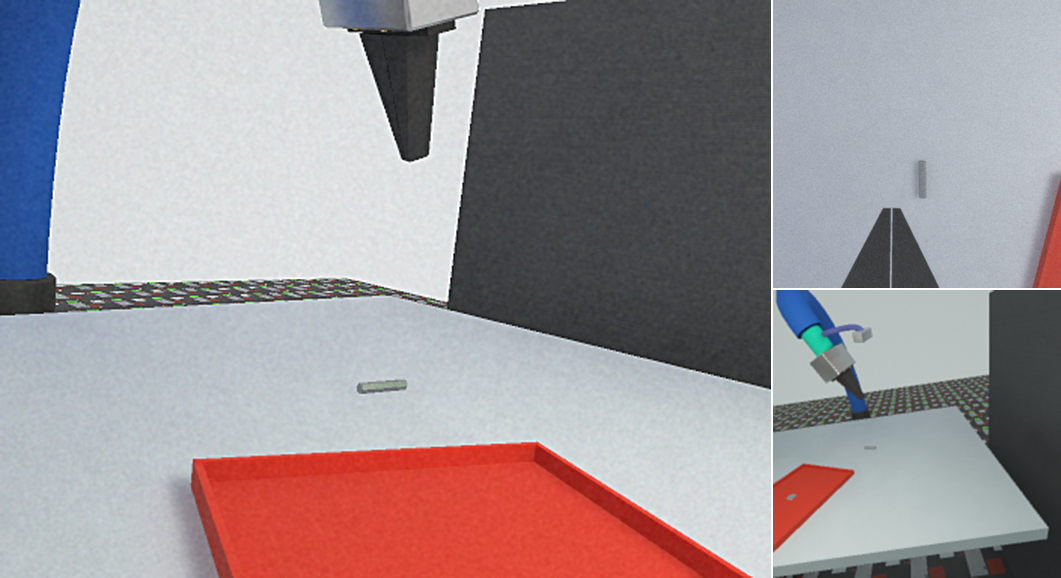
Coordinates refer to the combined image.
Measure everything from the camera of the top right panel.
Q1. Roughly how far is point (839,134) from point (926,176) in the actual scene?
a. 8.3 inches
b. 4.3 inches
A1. b

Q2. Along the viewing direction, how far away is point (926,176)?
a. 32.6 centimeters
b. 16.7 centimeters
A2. a

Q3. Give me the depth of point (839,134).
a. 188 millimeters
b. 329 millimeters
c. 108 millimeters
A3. b

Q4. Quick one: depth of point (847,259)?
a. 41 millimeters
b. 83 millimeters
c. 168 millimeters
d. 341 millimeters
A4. d

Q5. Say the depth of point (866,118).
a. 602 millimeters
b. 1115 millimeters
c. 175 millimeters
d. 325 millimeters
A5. d

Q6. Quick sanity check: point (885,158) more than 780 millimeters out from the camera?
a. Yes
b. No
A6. b

